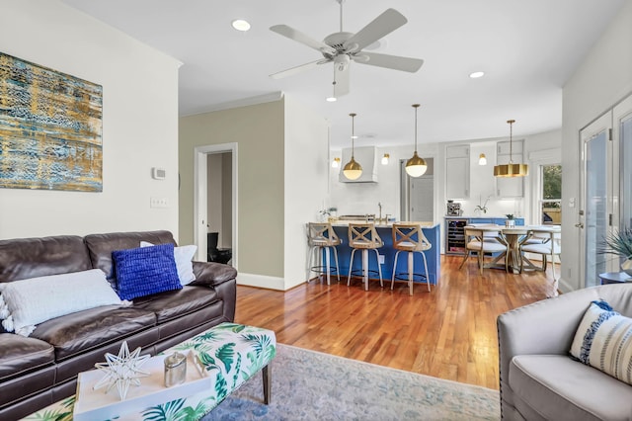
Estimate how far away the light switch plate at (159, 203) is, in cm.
331.4
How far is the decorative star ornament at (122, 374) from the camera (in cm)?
133.5
